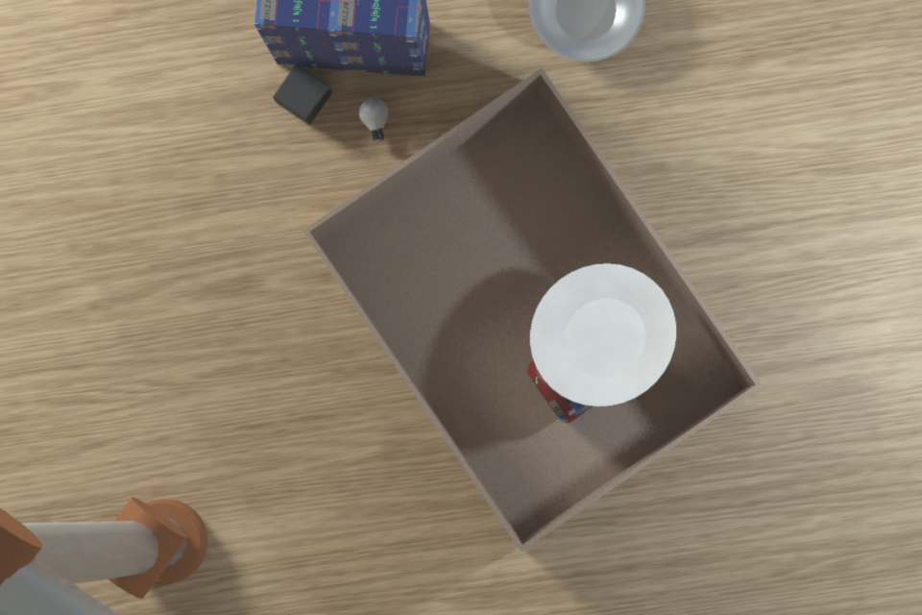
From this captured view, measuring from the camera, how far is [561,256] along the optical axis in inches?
93.99

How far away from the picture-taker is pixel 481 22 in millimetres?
2410

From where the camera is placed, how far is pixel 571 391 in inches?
89.75

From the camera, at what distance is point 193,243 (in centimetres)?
240.0

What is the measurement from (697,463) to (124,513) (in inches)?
24.43

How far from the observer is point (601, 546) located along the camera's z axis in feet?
7.767

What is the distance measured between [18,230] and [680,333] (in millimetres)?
730

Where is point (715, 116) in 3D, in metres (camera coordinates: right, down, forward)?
(0.278, -0.208, 2.397)

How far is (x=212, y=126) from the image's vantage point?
7.902 feet

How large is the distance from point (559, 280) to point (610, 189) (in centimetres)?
11.9

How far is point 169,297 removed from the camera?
2.396 metres

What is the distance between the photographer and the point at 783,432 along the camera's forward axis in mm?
2372

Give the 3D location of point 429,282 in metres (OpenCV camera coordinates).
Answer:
(-0.034, -0.028, 2.388)

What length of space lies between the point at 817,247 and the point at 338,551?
2.012 ft
